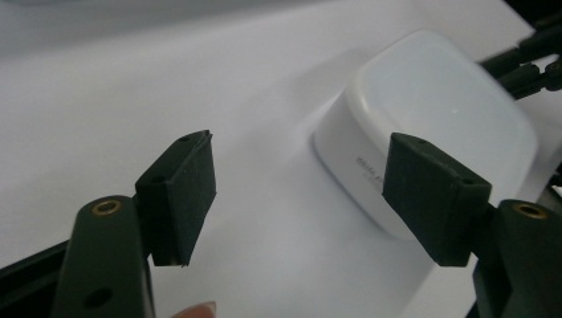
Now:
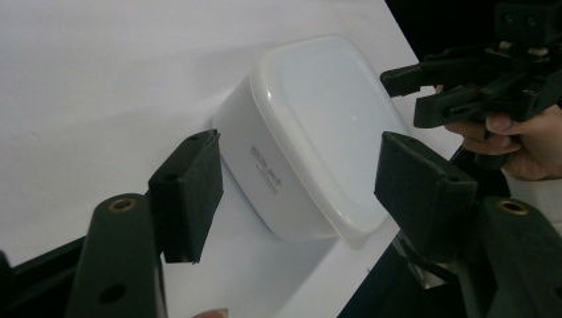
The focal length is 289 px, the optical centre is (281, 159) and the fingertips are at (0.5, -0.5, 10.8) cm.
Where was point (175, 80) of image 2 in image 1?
[278, 106]
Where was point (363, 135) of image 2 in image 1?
[465, 127]
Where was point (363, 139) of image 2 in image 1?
[465, 131]
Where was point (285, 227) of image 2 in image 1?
[399, 227]
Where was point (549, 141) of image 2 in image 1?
out of view
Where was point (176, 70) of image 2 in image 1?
[277, 97]
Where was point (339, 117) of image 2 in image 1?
[440, 114]
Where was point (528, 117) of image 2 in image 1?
out of view
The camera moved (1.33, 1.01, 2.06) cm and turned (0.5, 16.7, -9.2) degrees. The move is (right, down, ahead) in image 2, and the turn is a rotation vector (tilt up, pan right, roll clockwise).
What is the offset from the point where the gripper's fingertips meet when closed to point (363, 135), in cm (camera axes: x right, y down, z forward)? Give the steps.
Match in image 1: (465, 127)
Lens distortion: small
Corrected for the turn = (465, 127) rotated by (-0.5, -16.7, 9.2) degrees = (365, 153)
Shift in y = 153 - 135 = 18 px
Pixels from centre = 153 - 159 = -6 px
Depth = (focal length * move down - pixels from centre * move ahead) / shift = (289 * 1.01 - (-6) * 2.06) / 18 = (291.89 - (-12.36)) / 18 = 304.25 / 18 = 16.9 cm
Right of the camera = (x - centre x) * depth / focal length = (363 - 281) * 16.9 / 289 = 4.8 cm
Down from the camera = (y - centre y) * depth / focal length = (135 - 159) * 16.9 / 289 = -1.4 cm
From the fingertips = (right, down, depth) - fingertips = (4.8, -1.4, 16.9) - (0.5, -0.5, 10.8) = (4.3, -0.9, 6.1) cm
Would closing now pinch that exact spot? no
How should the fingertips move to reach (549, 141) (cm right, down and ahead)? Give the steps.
Match in image 1: out of view, so can't triangulate
Estimated depth: about 23.6 cm
Right of the camera: about 22.2 cm
Down from the camera: about -1.5 cm
From the fingertips = (right, down, depth) - fingertips = (22.2, -1.5, 23.6) - (0.5, -0.5, 10.8) = (21.7, -1.0, 12.8) cm
Would closing now pinch that exact spot? no
